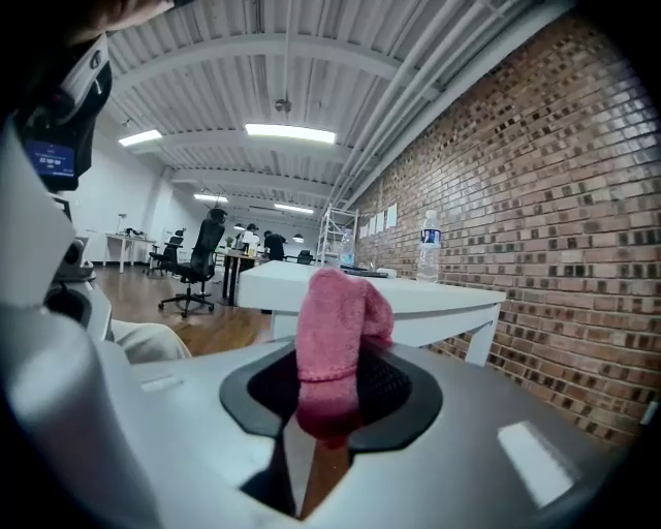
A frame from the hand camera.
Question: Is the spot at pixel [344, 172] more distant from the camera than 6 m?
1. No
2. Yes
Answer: 1

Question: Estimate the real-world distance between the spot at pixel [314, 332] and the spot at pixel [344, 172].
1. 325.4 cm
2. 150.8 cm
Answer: 1

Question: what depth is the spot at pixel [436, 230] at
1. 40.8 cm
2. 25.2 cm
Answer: 1

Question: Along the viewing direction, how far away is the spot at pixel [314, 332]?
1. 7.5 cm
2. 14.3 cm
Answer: 1

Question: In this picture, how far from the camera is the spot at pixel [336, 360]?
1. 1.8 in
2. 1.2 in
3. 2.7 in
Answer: 3

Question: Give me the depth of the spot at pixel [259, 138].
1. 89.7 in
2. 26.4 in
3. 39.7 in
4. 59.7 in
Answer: 1

